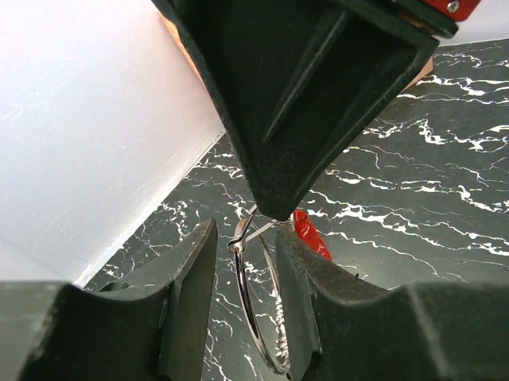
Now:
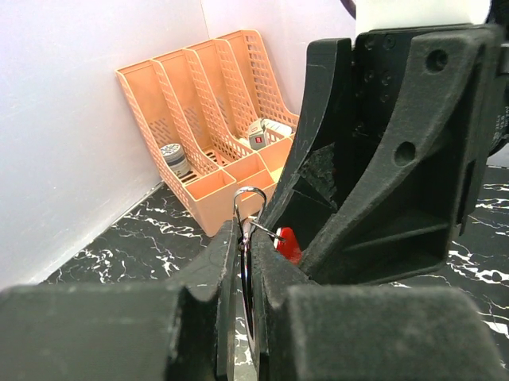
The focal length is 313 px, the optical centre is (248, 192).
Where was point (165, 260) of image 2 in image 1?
[237, 206]
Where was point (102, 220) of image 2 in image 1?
[175, 172]
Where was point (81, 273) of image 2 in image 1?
[161, 226]
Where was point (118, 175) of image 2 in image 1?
[182, 125]
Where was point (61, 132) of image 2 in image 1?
[117, 88]
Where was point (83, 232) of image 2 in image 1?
[158, 187]
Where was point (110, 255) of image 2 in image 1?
[185, 206]
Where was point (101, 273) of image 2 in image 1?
[178, 224]
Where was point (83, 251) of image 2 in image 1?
[161, 204]
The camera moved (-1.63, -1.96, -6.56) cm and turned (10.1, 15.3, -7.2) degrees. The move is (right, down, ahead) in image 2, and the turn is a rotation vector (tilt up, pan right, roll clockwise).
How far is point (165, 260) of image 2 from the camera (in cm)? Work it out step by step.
In image 1: (237, 206)
Lens distortion: small
With the camera's turn undone = (237, 206) rotated by (-10.1, -15.3, 7.2) degrees = (144, 257)
Disparity in x = 144 - 165 = -21 px
Pixels from centre = 144 - 248 = -104 px
Depth = (focal length * move right - pixels from centre * move ahead) / disparity = (313 * (-1.63) - (-104) * (-6.56)) / (-21) = (-510.19 - 682.24) / (-21) = -1192.43 / (-21) = 56.8 cm
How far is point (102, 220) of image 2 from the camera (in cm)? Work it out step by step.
In image 1: (175, 172)
Lens distortion: small
With the camera's turn undone = (175, 172) rotated by (-10.1, -15.3, 7.2) degrees = (78, 213)
Disparity in x = 78 - 102 = -24 px
Pixels from centre = 78 - 248 = -170 px
Depth = (focal length * move right - pixels from centre * move ahead) / disparity = (313 * (-1.63) - (-170) * (-6.56)) / (-24) = (-510.19 - 1115.2) / (-24) = -1625.39 / (-24) = 67.7 cm
